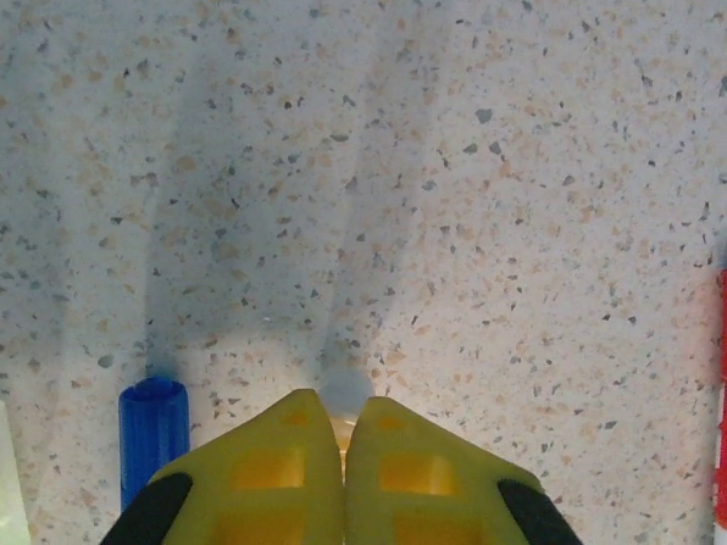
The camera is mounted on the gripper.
If the robot shifts sideways to the camera's right, does it go toward or away from the red strip?
toward
If the arm carries something sideways from the red strip to the blue cap at (x=154, y=429), which direction does it move across the picture, right or left?
left
I want to add a text label beside the blue cap at (x=154, y=429) on its side facing the gripper. Should it go to the right or left of the blue cap at (x=154, y=429)?
right
